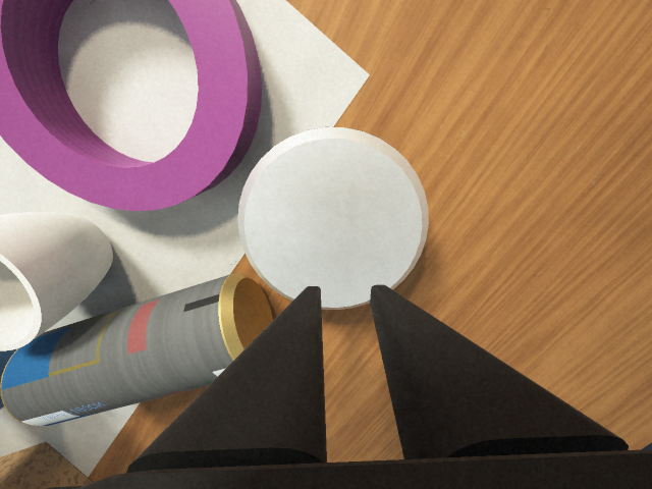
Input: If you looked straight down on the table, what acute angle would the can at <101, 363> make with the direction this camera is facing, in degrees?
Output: About 67°.
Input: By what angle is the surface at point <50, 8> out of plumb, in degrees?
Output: About 0°.
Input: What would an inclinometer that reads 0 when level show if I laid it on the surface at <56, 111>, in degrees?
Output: About 90°.
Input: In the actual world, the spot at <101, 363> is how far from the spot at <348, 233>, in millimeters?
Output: About 132 millimeters.
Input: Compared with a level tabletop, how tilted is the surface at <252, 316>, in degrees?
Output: About 90°.
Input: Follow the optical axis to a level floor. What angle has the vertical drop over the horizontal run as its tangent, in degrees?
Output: About 69°.
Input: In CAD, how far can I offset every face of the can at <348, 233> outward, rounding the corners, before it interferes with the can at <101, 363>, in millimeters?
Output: About 14 millimeters.
